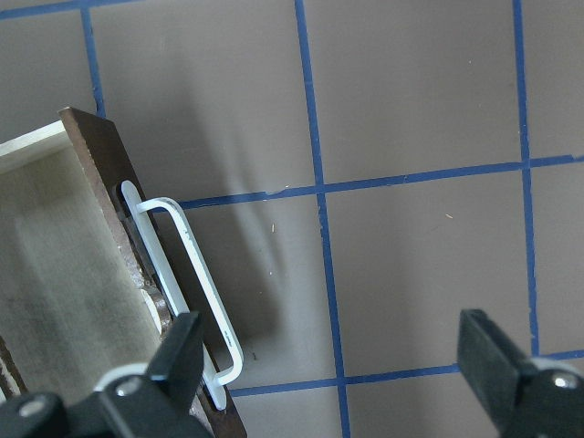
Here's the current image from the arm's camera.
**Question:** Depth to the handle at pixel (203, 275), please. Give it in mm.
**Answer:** I'd say 344 mm.

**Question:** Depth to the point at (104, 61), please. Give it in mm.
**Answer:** I'd say 476 mm.

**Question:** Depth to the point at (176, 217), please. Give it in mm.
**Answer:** I'd say 337 mm.

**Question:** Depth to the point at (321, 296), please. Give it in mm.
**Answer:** I'd say 507 mm.

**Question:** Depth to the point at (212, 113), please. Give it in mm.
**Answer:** I'd say 483 mm.

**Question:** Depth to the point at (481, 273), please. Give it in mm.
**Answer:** I'd say 505 mm.

